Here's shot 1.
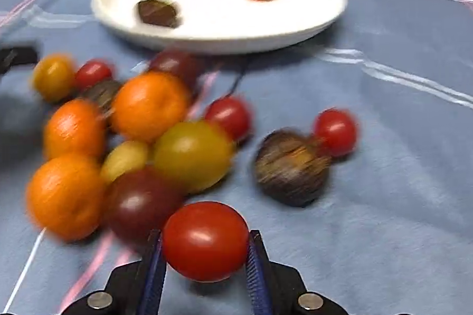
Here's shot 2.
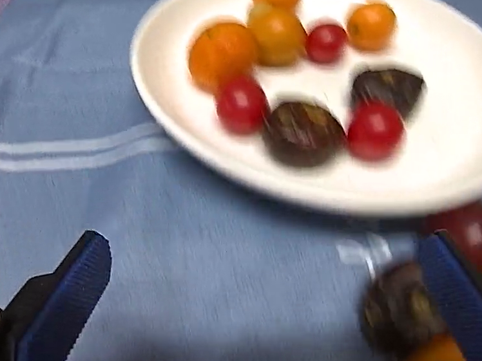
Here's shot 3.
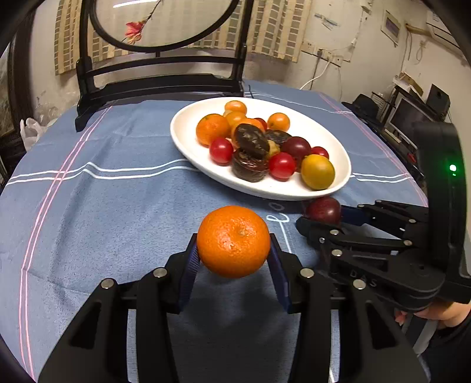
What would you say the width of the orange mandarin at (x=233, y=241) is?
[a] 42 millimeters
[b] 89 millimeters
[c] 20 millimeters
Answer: a
